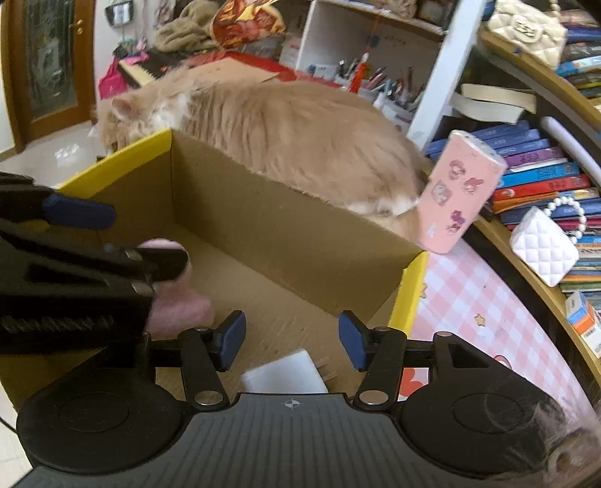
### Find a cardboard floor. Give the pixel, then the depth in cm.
(286, 312), 25.8cm

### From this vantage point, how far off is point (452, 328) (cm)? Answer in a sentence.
That's 28.2cm.

